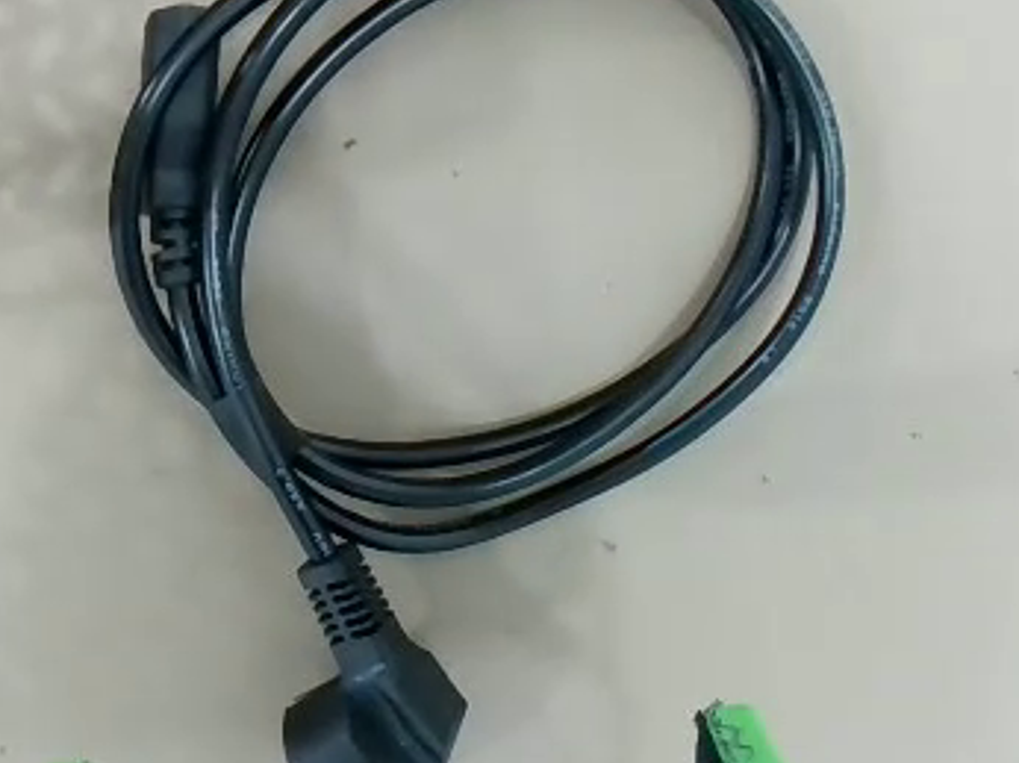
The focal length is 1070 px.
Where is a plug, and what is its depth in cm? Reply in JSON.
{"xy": [372, 737], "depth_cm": 23.2}
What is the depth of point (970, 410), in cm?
26.1
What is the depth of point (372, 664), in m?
0.231
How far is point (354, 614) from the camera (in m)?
0.231
